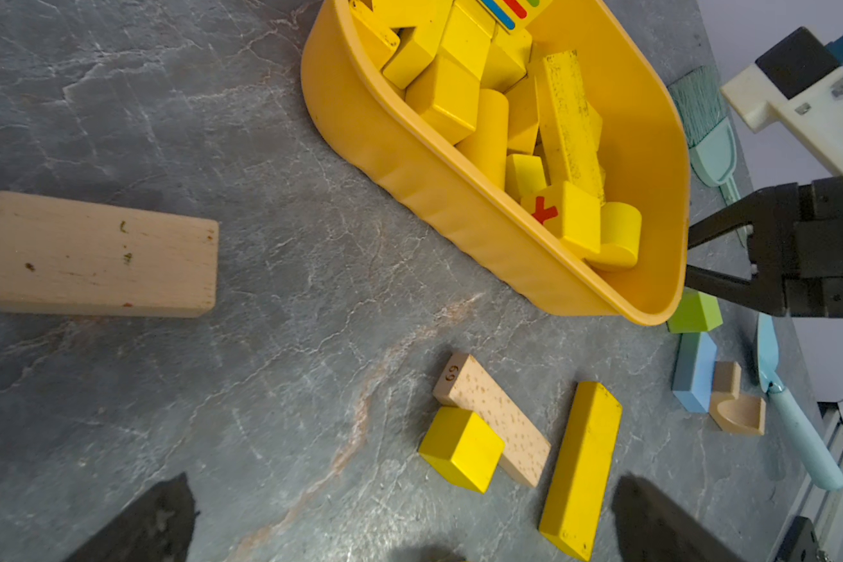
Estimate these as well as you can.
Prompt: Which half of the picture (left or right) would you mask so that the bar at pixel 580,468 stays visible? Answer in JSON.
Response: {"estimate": "left"}

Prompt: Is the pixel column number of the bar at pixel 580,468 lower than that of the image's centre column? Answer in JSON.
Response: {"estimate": "no"}

